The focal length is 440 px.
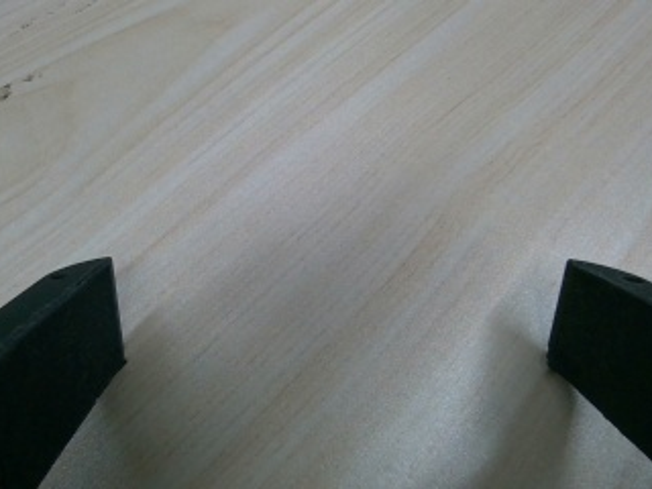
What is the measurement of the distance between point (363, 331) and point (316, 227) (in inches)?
1.13

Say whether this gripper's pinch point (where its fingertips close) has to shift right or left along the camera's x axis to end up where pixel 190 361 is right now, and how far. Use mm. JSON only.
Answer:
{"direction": "left", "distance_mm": 32}

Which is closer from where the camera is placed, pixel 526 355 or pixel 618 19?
pixel 526 355

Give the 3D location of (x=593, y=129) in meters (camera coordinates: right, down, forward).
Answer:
(0.077, -0.033, 0.133)

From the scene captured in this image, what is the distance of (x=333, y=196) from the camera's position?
11.7cm

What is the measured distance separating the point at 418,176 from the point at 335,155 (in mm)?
23

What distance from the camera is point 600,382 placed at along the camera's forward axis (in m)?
0.079

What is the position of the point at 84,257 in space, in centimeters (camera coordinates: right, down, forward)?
(-5.9, 0.3, 10.4)

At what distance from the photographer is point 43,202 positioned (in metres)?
0.110

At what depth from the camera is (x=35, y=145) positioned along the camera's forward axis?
0.387 feet

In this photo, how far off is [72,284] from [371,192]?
7.5cm

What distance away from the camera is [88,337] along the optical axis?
0.234 ft

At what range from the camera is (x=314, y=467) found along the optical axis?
88 mm

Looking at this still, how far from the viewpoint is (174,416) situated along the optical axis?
3.55 inches

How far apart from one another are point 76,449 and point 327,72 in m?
0.119

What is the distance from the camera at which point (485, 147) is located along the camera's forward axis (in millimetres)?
127

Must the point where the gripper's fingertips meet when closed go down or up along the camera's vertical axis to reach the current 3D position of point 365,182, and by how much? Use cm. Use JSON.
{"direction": "up", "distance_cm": 2.4}

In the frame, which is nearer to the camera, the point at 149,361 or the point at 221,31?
the point at 149,361

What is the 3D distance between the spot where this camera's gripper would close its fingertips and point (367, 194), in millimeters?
23

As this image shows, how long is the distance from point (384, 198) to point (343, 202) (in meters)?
0.011

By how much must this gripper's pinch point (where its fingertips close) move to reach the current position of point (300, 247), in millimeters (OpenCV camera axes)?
(-8, -7, -4)

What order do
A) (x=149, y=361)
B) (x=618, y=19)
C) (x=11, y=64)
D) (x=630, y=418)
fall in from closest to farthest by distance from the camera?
(x=630, y=418), (x=149, y=361), (x=11, y=64), (x=618, y=19)

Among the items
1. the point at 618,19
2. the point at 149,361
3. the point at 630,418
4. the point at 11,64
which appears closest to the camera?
the point at 630,418

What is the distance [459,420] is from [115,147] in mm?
111

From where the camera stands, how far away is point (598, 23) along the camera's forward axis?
0.505 feet

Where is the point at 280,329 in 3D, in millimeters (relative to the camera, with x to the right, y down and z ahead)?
(-11, 19, 100)

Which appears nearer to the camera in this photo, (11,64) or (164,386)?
(164,386)
